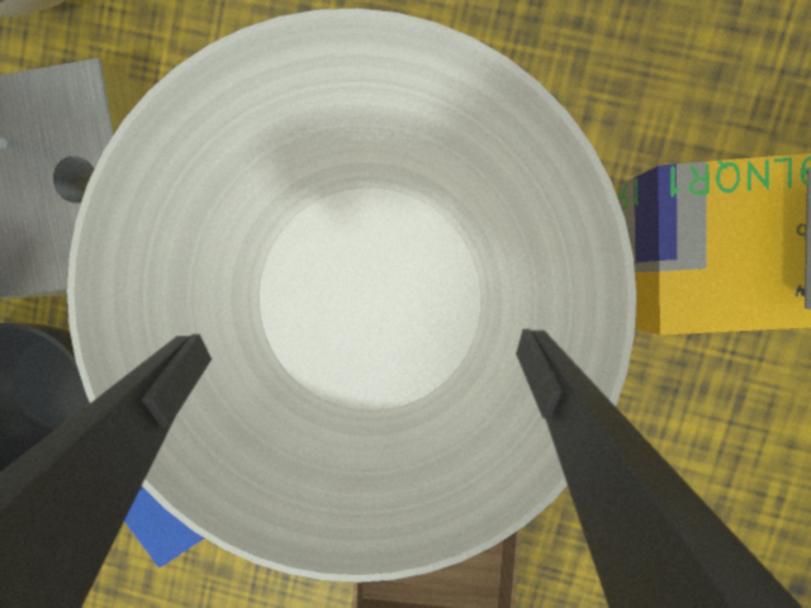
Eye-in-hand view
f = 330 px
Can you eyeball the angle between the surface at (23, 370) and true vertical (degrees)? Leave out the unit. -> 90
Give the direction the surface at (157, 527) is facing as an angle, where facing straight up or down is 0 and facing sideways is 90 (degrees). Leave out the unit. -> 0
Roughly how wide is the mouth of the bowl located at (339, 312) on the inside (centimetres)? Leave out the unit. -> 18.9
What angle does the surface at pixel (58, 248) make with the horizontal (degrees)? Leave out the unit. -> 0
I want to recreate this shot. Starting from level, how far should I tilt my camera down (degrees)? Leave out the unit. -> 85
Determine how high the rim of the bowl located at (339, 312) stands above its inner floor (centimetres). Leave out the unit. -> 6.0
